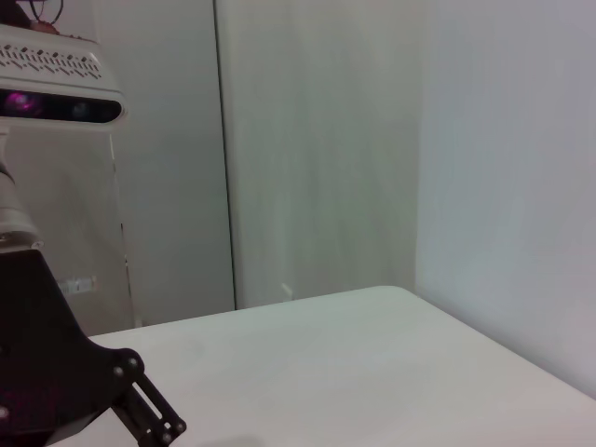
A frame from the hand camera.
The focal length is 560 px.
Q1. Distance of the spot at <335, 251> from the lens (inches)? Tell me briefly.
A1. It's 50.3 in away.

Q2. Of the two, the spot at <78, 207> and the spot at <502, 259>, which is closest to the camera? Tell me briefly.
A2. Should be the spot at <502, 259>.

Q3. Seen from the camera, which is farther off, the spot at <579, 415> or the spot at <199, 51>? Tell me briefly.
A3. The spot at <199, 51> is farther.

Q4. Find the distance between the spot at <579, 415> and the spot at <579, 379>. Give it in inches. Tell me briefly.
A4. They're about 2.4 in apart.

